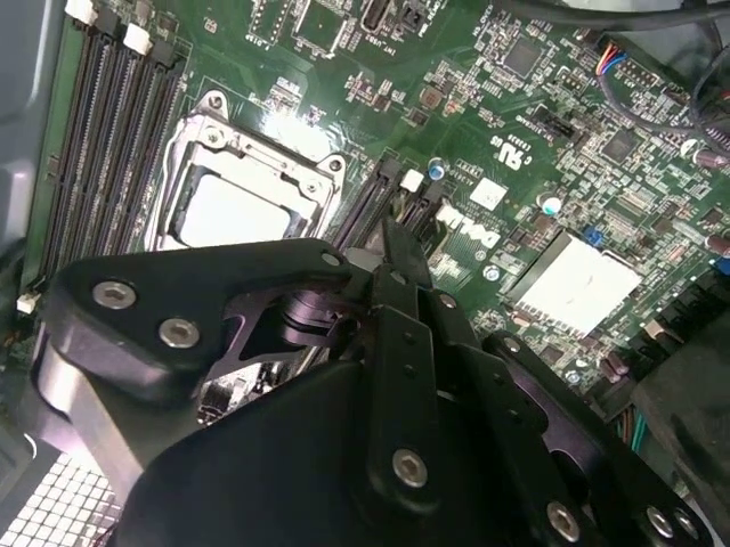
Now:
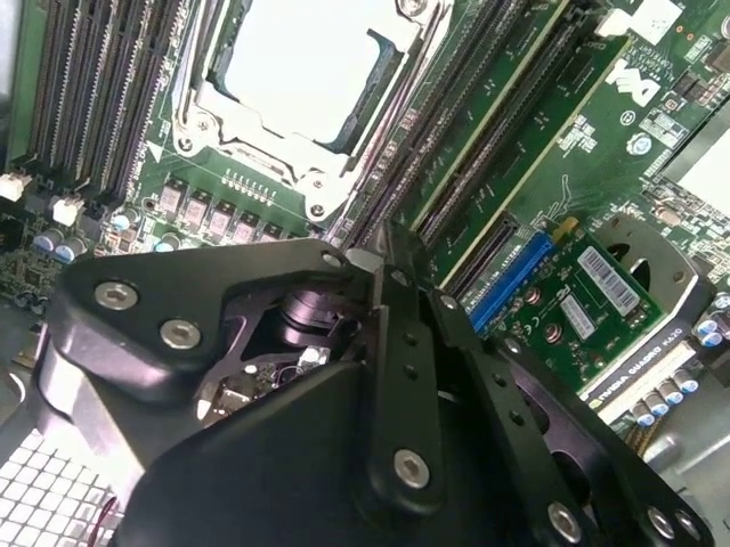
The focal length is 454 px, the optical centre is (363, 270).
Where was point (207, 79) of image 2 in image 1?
[168, 231]
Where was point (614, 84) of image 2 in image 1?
[467, 234]
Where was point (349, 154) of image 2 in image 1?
hidden
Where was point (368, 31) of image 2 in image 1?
[280, 206]
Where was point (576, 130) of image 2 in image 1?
[444, 263]
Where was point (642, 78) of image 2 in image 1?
[486, 230]
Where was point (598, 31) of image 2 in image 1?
[437, 215]
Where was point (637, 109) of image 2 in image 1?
[486, 250]
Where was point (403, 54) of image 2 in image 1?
[307, 219]
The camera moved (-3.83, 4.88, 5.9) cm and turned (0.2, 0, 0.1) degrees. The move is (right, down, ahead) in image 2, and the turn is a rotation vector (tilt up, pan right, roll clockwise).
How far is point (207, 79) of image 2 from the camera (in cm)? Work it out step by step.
Match in image 1: (168, 231)
Lens distortion: small
Corrected for the turn = (168, 231) rotated by (-0.2, 0, -0.1) degrees = (168, 233)
Shift in y = 233 − 79 = 154 px
Pixels from centre = 233 − 270 = -37 px
Depth = (focal length × move down − pixels from centre × move ahead) ÷ shift = (454 × 4.88 − (-37) × 5.9) ÷ 154 = (2215.52 − (-218.3)) ÷ 154 = 2433.82 ÷ 154 = 15.8 cm
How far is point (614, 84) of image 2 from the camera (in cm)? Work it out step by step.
Match in image 1: (467, 234)
Lens distortion: small
Corrected for the turn = (467, 234) rotated by (-0.2, 0, -0.1) degrees = (467, 235)
Shift in y = 235 − 84 = 151 px
Pixels from centre = 235 − 270 = -35 px
Depth = (focal length × move down − pixels from centre × move ahead) ÷ shift = (454 × 4.88 − (-35) × 5.9) ÷ 151 = (2215.52 − (-206.5)) ÷ 151 = 2422.02 ÷ 151 = 16.0 cm
